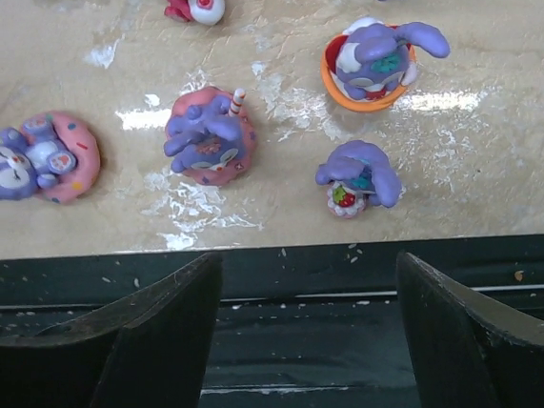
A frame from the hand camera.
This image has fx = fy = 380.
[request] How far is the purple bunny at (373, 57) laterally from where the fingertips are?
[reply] right by 25 millimeters
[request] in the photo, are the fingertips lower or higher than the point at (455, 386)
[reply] higher
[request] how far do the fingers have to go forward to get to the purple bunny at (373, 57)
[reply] 57 millimeters
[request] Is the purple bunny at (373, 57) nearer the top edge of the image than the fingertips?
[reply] yes
